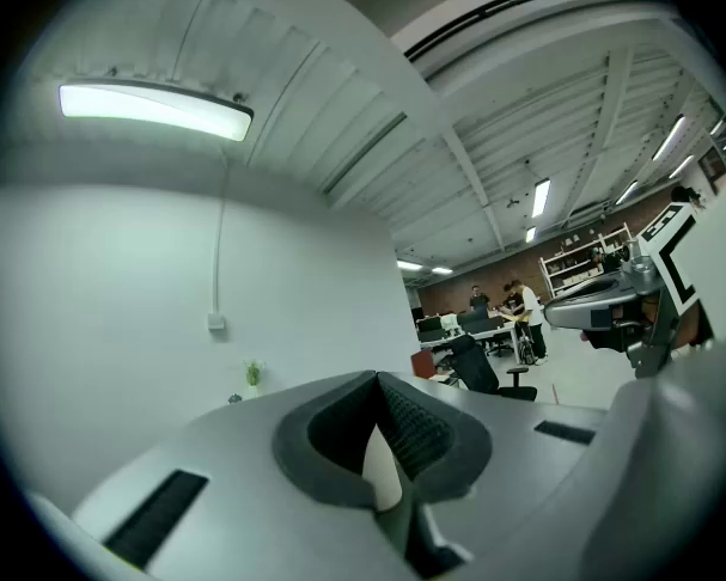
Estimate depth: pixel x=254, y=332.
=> 1.00 metres
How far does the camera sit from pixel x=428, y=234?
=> 3.24 metres
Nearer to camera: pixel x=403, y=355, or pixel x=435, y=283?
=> Pixel x=403, y=355
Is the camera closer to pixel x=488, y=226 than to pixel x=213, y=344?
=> No
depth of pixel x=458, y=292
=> 4.90 metres
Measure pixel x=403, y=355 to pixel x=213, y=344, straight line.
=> 1.71 metres
